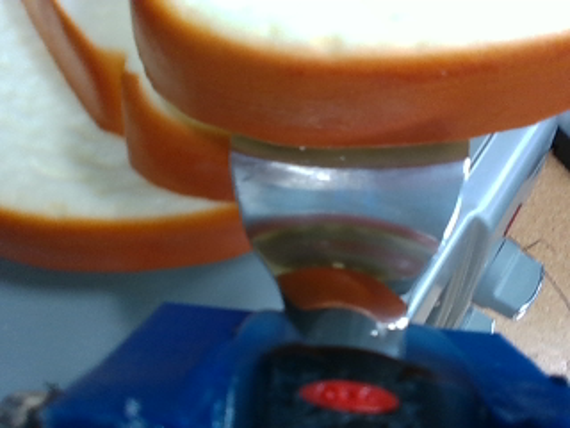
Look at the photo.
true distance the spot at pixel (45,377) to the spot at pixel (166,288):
0.035 m
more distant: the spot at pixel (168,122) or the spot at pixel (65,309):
The spot at pixel (65,309)
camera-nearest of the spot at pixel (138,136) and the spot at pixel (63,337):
The spot at pixel (138,136)
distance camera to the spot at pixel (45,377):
0.128 m
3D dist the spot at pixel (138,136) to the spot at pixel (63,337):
0.056 m
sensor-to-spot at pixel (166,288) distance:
0.145 m
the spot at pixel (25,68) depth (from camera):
0.132 m
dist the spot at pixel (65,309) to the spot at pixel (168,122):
0.061 m
